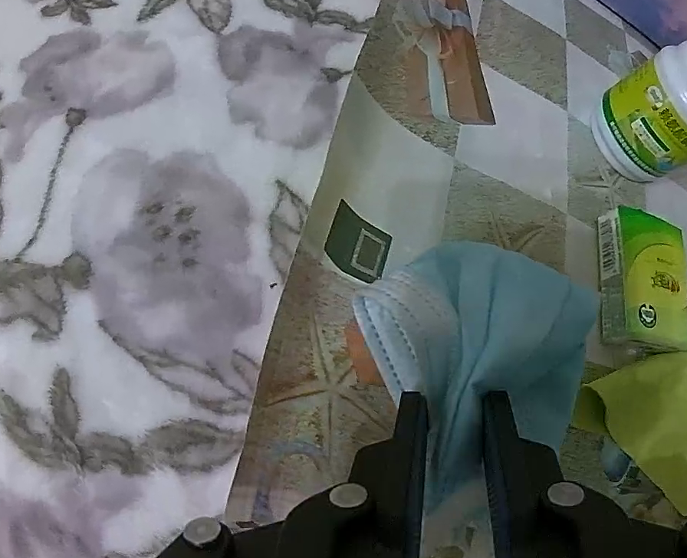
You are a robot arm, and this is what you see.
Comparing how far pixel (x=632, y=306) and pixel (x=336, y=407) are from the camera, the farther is pixel (x=632, y=306).
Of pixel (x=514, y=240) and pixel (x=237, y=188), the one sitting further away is pixel (x=514, y=240).
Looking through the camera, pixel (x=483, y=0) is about 22.8 centimeters away.
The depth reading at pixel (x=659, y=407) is 18.3 centimeters.
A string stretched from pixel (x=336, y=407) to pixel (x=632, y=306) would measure 12.9 centimeters.
